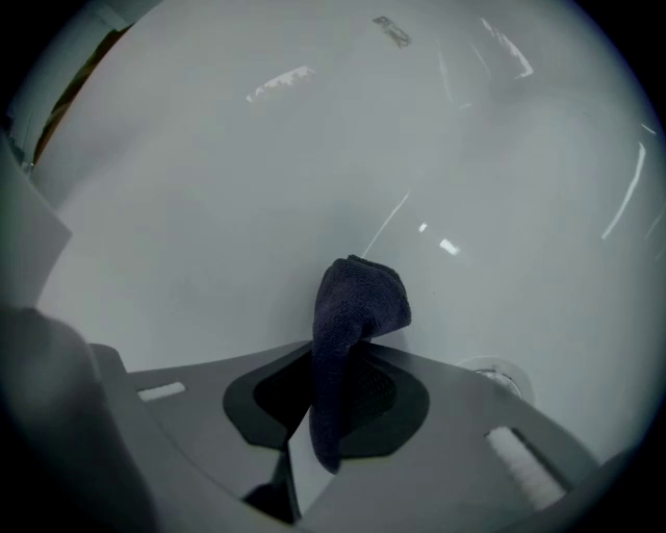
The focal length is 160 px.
**Question:** I want to know how far the cloth at (x=354, y=303) is from the camera.
**Answer:** 8.7 cm

**Question:** Tell me whether the spot at (x=393, y=124) is closer to the camera than the spot at (x=383, y=311).
**Answer:** no

**Question:** Range to the spot at (x=317, y=359)?
**Answer:** 8.2 cm

**Question:** How far does the spot at (x=360, y=381) sit from the cloth at (x=354, y=303)?
**Answer:** 4.6 cm

**Question:** what depth is the spot at (x=360, y=381) at
**Answer:** 7.7 cm

**Question:** Find the depth of the spot at (x=324, y=353).
**Answer:** 8.1 cm

**Question:** Distance of the spot at (x=386, y=329) from camera < 7.2 cm?
**Answer:** no

**Question:** Give the depth of the spot at (x=374, y=335) relative to the camera.
**Answer:** 9.4 cm

